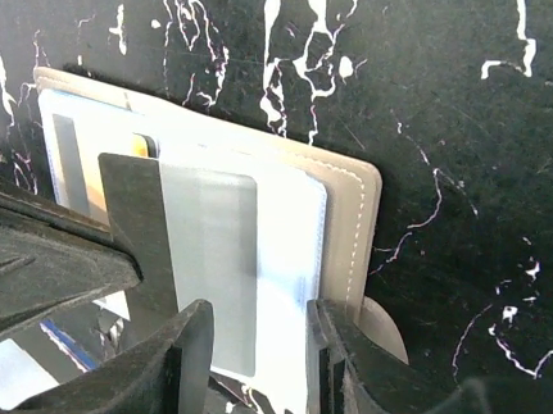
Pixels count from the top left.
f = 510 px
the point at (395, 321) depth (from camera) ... 143 mm
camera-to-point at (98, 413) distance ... 62 mm
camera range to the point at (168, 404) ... 90 mm
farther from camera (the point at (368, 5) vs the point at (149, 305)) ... the point at (149, 305)
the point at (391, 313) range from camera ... 143 mm
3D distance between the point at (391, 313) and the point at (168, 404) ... 75 mm
